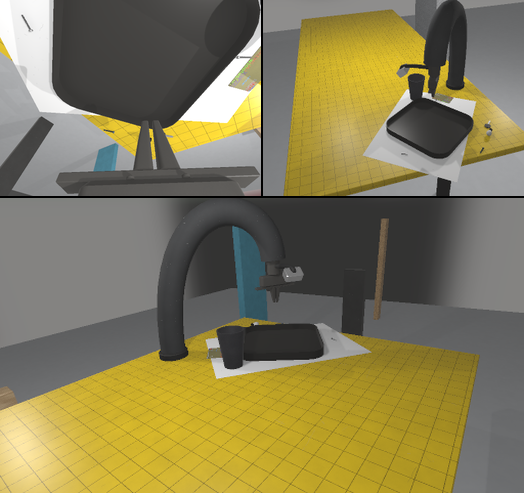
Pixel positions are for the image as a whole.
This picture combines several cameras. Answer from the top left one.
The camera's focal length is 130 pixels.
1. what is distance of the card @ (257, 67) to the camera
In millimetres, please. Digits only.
230
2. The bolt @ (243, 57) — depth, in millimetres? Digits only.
218
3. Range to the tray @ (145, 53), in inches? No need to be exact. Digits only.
9
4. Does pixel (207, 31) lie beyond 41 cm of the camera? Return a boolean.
false
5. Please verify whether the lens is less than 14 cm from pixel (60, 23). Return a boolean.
false
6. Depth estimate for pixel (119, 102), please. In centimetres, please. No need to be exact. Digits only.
30
